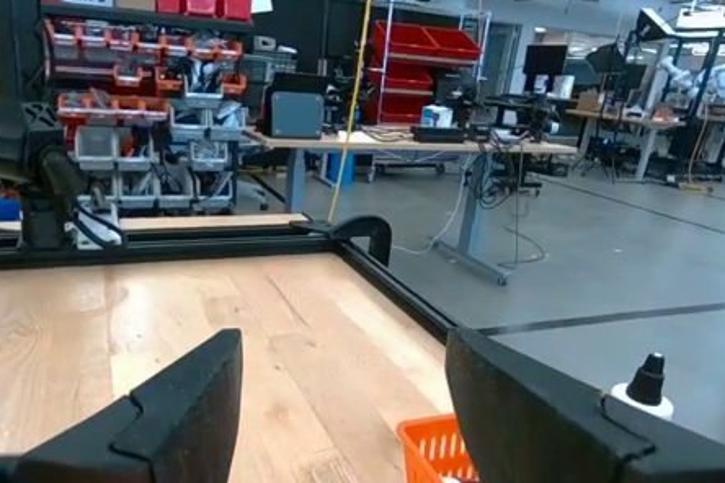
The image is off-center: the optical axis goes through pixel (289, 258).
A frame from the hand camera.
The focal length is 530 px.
From the gripper camera's point of view, where exactly is the bottle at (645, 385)? Please answer with x, y, z in m using the axes x right, y down, z forward.
Answer:
[0.175, 0.062, 0.259]
